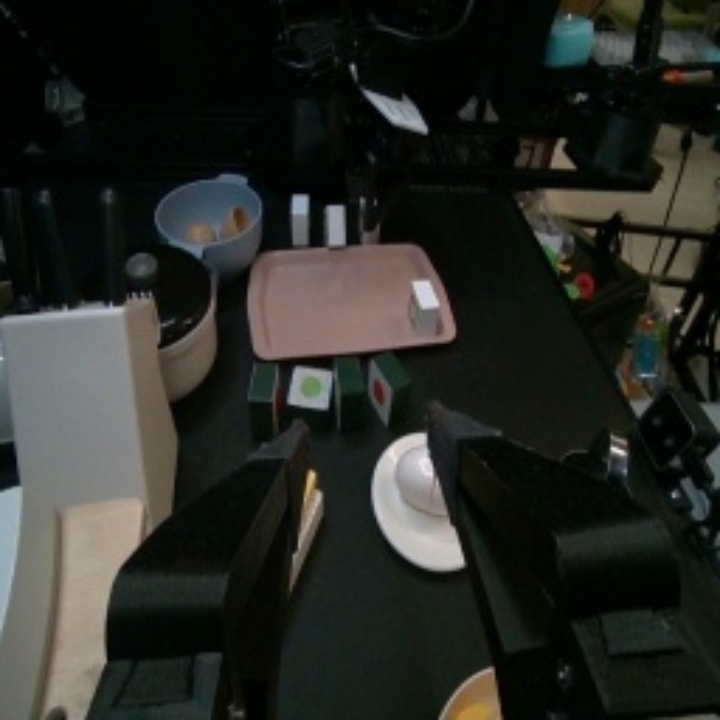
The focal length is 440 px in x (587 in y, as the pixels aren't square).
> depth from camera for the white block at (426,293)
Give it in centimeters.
52.0 centimeters
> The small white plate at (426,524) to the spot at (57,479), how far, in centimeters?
27.7 centimeters
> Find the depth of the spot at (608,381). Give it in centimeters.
50.7 centimeters
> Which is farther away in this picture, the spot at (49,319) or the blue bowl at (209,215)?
the blue bowl at (209,215)
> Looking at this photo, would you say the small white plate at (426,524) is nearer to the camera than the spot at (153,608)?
no
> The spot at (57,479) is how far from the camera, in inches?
11.7 inches
